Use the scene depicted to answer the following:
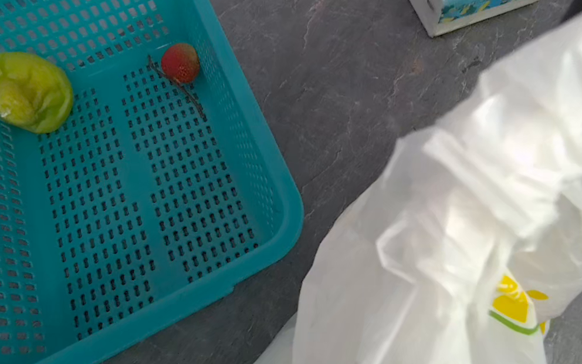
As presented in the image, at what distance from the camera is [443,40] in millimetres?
443

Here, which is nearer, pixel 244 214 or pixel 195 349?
pixel 195 349

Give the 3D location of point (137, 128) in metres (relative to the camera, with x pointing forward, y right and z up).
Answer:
(0.451, -0.157, 0.051)

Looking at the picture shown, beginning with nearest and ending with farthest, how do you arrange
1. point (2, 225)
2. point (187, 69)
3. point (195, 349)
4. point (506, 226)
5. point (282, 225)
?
point (506, 226)
point (282, 225)
point (195, 349)
point (2, 225)
point (187, 69)

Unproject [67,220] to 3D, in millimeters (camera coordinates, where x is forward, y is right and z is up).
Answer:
(422, -212, -36)

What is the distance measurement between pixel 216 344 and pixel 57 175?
236mm

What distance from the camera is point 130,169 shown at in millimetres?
431

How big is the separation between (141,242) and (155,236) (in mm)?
13

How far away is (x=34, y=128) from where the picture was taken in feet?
1.458

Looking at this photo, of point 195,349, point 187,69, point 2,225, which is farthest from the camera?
point 187,69

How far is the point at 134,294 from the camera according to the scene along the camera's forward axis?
376 mm

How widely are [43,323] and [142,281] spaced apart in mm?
81

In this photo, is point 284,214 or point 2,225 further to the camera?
point 2,225

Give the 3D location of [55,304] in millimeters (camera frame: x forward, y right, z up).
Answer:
(382, -203, -102)

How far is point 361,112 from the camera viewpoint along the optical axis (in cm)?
42.0

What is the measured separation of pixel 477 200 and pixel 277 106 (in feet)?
1.286

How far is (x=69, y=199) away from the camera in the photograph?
1.406 feet

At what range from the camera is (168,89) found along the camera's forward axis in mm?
468

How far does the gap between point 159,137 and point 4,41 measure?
0.547 ft

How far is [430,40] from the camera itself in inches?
17.57

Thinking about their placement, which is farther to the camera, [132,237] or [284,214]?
[132,237]

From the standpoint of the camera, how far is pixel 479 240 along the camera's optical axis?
2.33 inches

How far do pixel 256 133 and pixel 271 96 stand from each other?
6.07 inches
